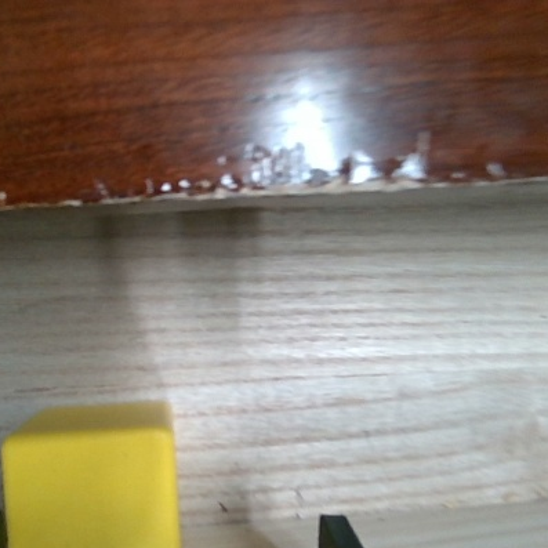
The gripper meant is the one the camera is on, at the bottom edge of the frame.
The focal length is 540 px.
Getting the fingertips onto the yellow block requires moving twenty-one millimetres left, thirteen millimetres up and eleven millimetres back.
